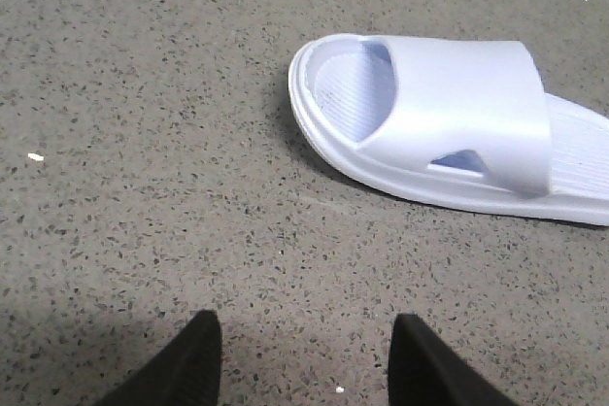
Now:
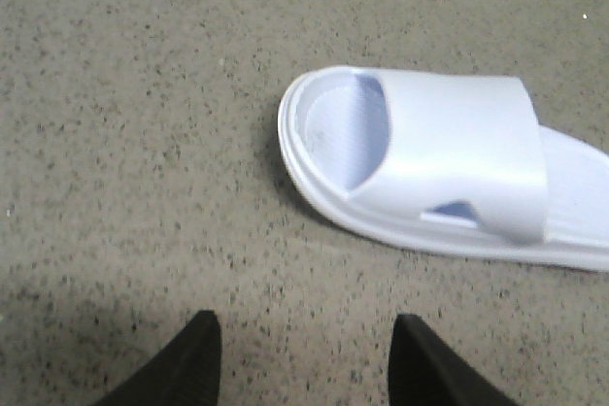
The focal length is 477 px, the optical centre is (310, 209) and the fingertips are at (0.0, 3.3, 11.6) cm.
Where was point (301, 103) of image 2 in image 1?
[310, 64]
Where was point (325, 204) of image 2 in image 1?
[336, 155]
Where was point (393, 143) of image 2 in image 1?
[401, 97]
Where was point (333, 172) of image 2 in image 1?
[343, 126]
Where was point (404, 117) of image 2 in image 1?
[411, 74]
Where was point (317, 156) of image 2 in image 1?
[327, 112]
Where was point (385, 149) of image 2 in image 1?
[392, 103]
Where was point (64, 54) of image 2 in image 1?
[84, 24]
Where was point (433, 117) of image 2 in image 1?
[439, 74]
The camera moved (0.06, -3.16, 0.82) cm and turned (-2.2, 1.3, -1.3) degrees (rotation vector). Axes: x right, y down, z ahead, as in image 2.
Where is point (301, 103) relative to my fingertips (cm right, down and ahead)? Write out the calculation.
Match in image 1: (310, 64)
Lens distortion: small
With the camera's turn undone = (310, 64) rotated by (2.2, -1.3, 1.3) degrees = (303, 44)
Disparity in y = 44 - 103 = -59 px
Pixels from centre = 44 - 209 = -165 px
Depth = (focal length · move down - pixels from centre · move ahead) / disparity = (477 · (-3.16) - (-165) · 0.82) / (-59) = (-1507.32 - (-135.3)) / (-59) = -1372.02 / (-59) = 23.3 cm
Right of the camera = (x - centre x) · depth / focal length = (301 - 310) · 23.3 / 477 = -0.4 cm
Down from the camera = (y - centre y) · depth / focal length = (103 - 209) · 23.3 / 477 = -5.2 cm
Offset = (right, down, depth) - fingertips = (-0.4, -5.2, 23.3) - (0.0, 3.3, 11.6) = (-0.4, -8.5, 11.7) cm
Would closing now pinch that exact spot? no
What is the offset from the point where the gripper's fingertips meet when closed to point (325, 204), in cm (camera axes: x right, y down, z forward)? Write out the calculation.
Match in image 1: (336, 155)
Lens distortion: small
With the camera's turn undone = (336, 155) rotated by (2.2, -1.3, 1.3) degrees = (327, 137)
Disparity in y = 137 - 204 = -67 px
Pixels from centre = 137 - 209 = -72 px
Depth = (focal length · move down - pixels from centre · move ahead) / disparity = (477 · (-3.16) - (-72) · 0.82) / (-67) = (-1507.32 - (-59.04)) / (-67) = -1448.28 / (-67) = 21.6 cm
Right of the camera = (x - centre x) · depth / focal length = (325 - 310) · 21.6 / 477 = 0.7 cm
Down from the camera = (y - centre y) · depth / focal length = (204 - 209) · 21.6 / 477 = -0.2 cm
Offset = (right, down, depth) - fingertips = (0.7, -0.2, 21.6) - (0.0, 3.3, 11.6) = (0.7, -3.5, 10.0) cm
Would closing now pinch that exact spot? no
